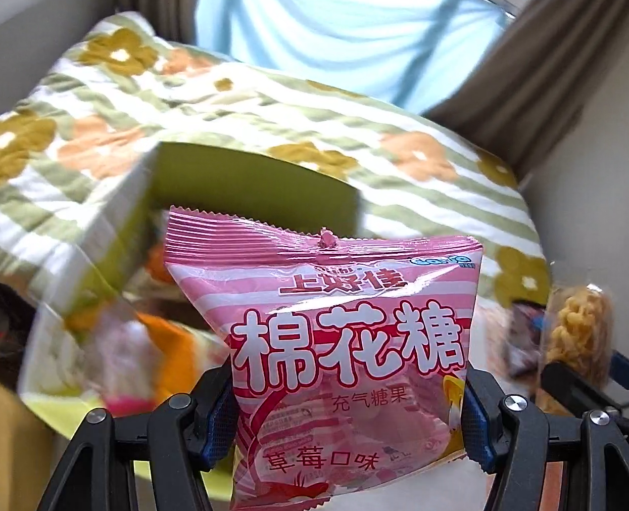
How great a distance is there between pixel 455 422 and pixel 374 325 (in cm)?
4.2

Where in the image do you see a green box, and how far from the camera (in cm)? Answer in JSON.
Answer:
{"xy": [248, 195], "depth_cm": 36.5}

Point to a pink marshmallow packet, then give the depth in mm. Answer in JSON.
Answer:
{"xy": [339, 357], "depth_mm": 78}

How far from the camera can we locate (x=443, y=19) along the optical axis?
0.993 metres

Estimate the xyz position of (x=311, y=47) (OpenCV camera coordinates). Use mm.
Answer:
(-41, -968, 1222)

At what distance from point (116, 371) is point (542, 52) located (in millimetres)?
1542

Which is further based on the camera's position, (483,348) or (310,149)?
(310,149)

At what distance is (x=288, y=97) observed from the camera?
3.234 feet

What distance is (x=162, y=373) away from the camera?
0.233 meters

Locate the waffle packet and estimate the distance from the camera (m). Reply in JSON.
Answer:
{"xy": [579, 331], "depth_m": 0.117}

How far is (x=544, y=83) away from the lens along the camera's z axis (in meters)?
0.909

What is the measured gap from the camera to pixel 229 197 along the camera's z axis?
1.203 ft

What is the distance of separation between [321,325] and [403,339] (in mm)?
23

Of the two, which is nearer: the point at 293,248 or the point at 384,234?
the point at 293,248

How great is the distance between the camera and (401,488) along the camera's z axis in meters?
0.272

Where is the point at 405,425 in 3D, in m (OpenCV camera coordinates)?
(0.025, 0.049, 0.078)

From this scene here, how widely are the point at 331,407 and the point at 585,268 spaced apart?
1.171m

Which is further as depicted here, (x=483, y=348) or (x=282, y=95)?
(x=282, y=95)

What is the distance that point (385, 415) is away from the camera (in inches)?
3.04

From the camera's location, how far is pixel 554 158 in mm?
1037
